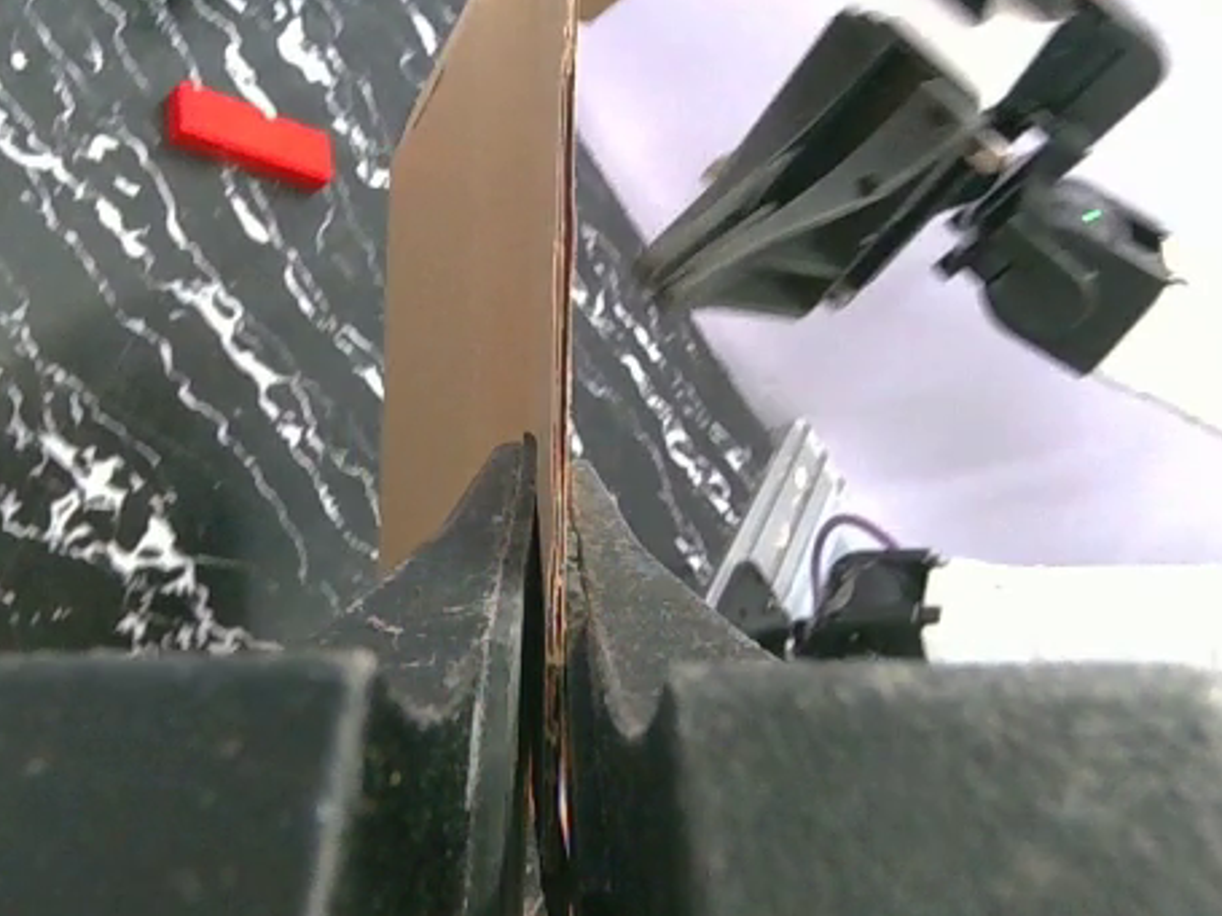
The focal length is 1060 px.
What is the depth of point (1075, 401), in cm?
79.2
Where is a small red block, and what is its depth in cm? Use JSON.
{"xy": [216, 124], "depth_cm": 50.4}
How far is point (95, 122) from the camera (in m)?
0.47
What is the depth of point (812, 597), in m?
0.80
